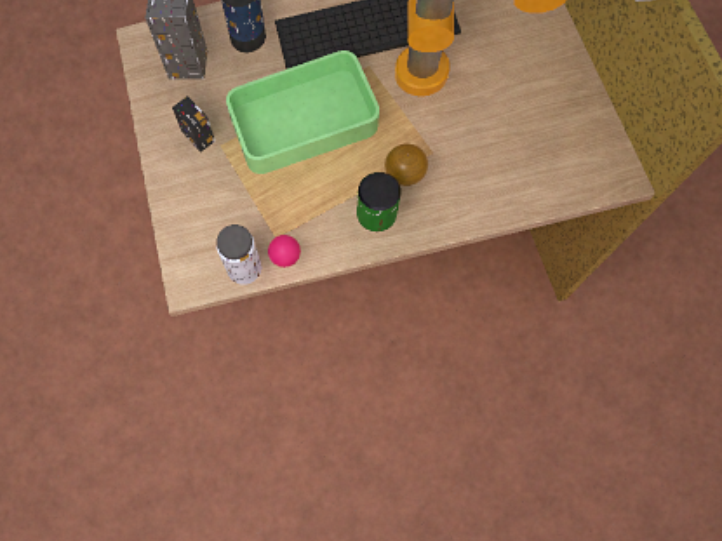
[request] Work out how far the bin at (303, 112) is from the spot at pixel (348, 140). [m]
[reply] The distance separating the bin at (303, 112) and the spot at pixel (348, 140) is roughly 0.12 metres.
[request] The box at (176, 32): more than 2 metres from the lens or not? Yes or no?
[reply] No.
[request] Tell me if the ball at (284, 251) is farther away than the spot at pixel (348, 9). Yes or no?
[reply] No.
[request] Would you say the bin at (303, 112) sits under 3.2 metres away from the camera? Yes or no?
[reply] Yes.
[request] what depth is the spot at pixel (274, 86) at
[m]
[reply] The distance from the camera to the spot at pixel (274, 86) is 1.49 metres.
